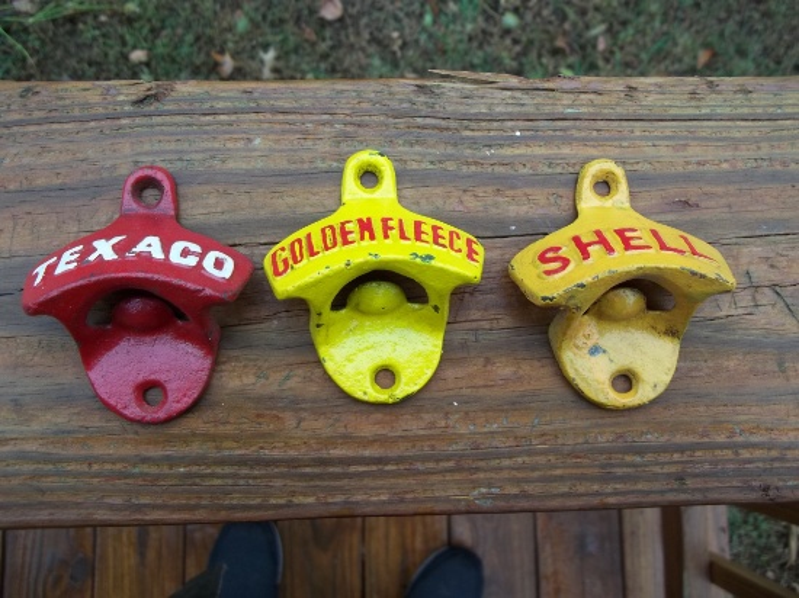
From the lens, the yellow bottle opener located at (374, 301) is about 34.3 cm away.
